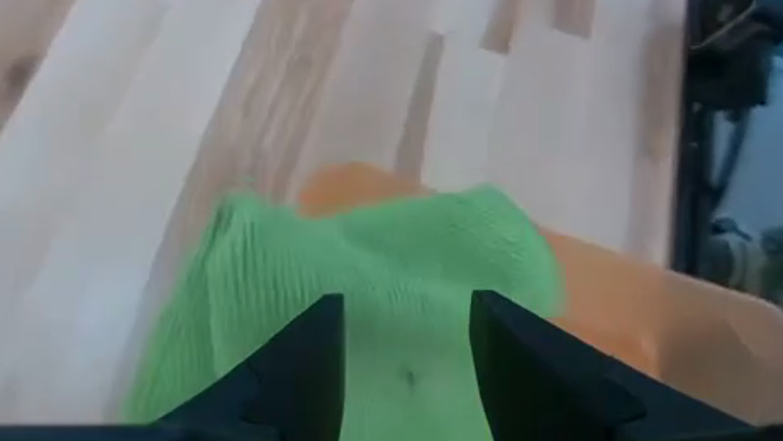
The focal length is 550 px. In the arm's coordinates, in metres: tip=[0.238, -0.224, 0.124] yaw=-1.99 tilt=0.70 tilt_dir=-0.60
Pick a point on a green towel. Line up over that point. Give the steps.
Green towel: pixel (410, 392)
Where the gripper would land: (370, 341)
Error right in the image ≈ 0.013 m
Error up in the image ≈ -0.013 m
Image right, in the arm's axes = (cos(yaw), sin(yaw)) = (cos(-1.99), sin(-1.99)) = (-0.407, -0.913)
Image up, in the arm's axes = (-sin(yaw), cos(yaw)) = (0.913, -0.407)
Move = error right × image right + error up × image up = 0.013 × (-0.407, -0.913) + (-0.013) × (0.913, -0.407) = (-0.017, -0.007) m
Goal = tip + move = (0.238, -0.224) + (-0.017, -0.007) = (0.221, -0.231) m
Distance to move = √((-0.017)² + (-0.007)²) = 0.018 m
Already lined up (within 0.02 m)? 0.018 < 0.02, so yes
